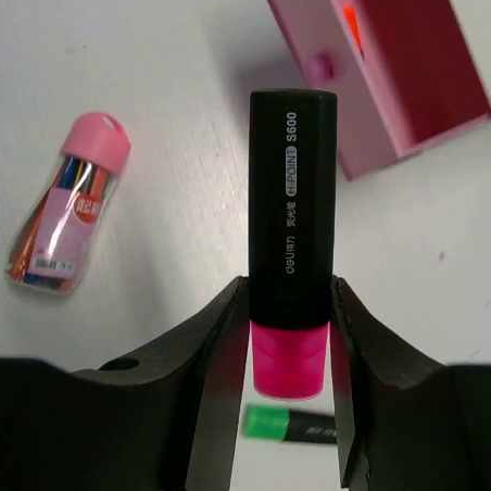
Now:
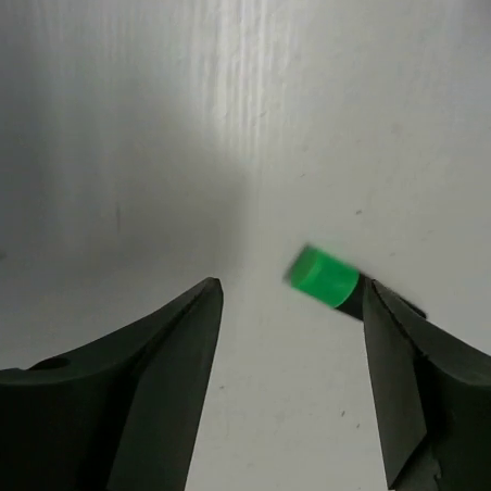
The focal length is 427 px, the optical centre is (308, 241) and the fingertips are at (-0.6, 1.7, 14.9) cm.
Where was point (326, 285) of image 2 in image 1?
[265, 425]
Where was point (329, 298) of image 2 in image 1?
[274, 434]
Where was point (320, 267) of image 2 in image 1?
[257, 414]
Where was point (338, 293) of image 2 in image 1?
[278, 429]
